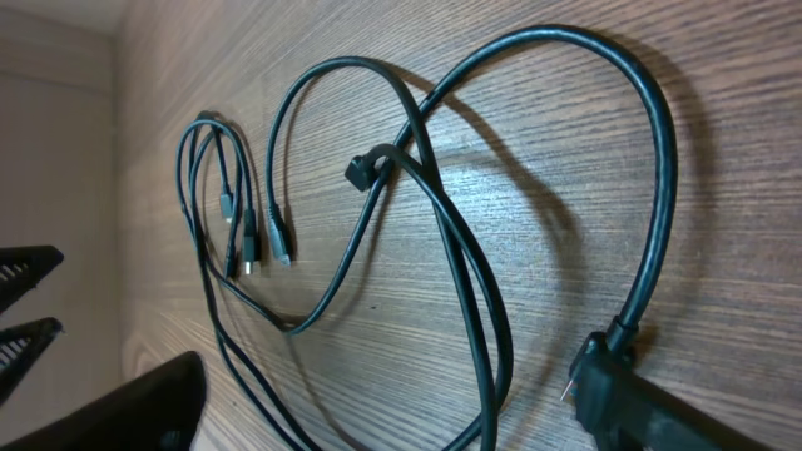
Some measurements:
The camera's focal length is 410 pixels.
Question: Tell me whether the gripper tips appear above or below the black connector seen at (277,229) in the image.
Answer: below

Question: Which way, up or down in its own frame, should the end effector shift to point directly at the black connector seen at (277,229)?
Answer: down

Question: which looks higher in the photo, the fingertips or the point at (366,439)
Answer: the fingertips

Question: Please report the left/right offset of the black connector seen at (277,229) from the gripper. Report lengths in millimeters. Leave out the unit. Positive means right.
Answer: -88

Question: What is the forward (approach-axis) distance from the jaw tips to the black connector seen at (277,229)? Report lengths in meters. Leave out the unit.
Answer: 0.194

